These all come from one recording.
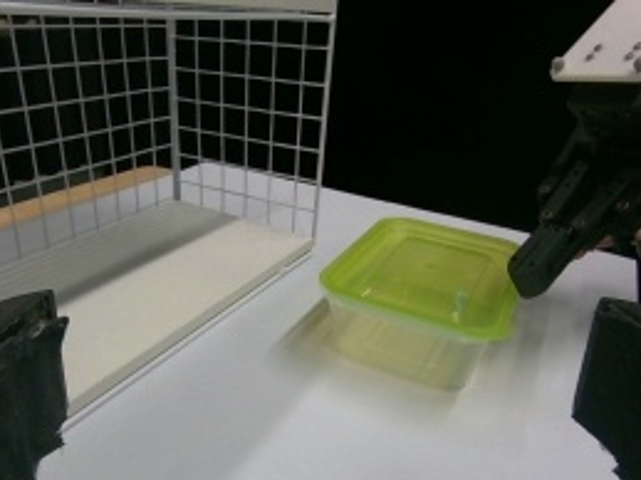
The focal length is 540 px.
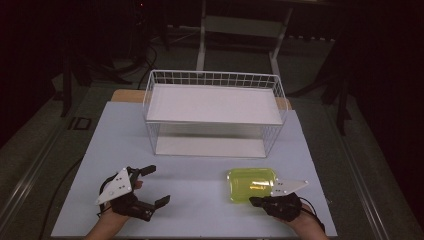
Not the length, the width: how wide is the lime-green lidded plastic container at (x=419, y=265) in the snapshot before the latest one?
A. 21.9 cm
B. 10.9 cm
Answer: B. 10.9 cm
